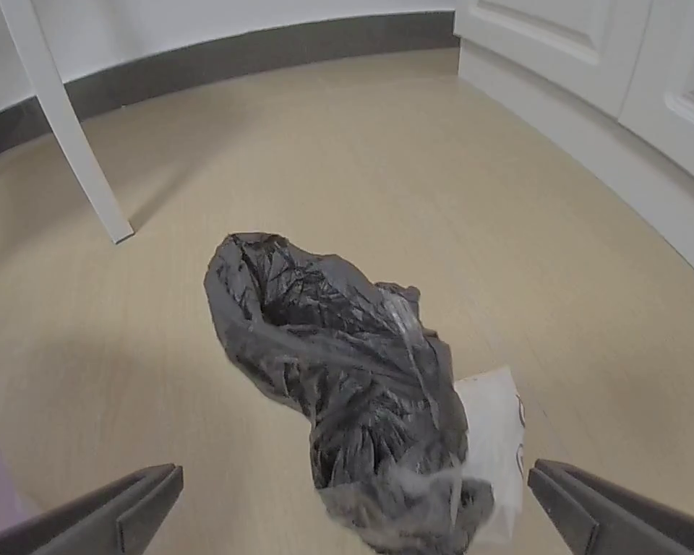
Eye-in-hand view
**Question:** Looking at this photo, what's the depth of the spot at (258, 298)? [cm] Round it. Write numbers in words.
**Answer:** Eleven centimetres.

**Question:** Length of the straight line joining the spot at (439, 294) and the spot at (560, 299)? [cm] Round it. Write numbers in words.
**Answer:** Eleven centimetres.

**Question:** For this image, determine the depth of the spot at (505, 122). [cm] Round it. Write numbers in words.
**Answer:** Fifty-three centimetres.

**Question:** Is the spot at (305, 488) nearer to the camera than the spot at (577, 528), or the other way round?
**Answer:** The spot at (577, 528).

